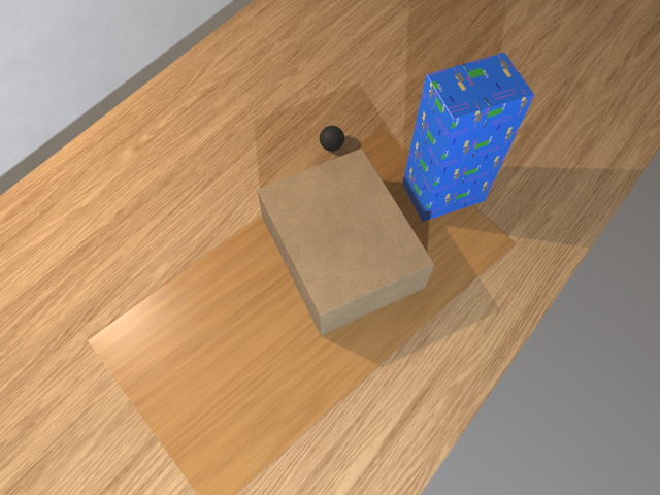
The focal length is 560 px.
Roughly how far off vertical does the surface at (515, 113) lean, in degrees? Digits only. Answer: 0
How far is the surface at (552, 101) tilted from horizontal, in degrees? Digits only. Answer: 0
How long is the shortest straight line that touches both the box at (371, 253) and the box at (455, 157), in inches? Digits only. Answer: 2
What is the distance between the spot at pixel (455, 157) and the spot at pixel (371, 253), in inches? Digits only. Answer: 6
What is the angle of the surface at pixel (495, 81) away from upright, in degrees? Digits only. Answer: 90
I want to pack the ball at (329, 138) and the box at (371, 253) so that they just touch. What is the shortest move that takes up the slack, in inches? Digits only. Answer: 2
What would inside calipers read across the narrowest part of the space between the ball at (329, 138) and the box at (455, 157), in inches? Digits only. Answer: 4
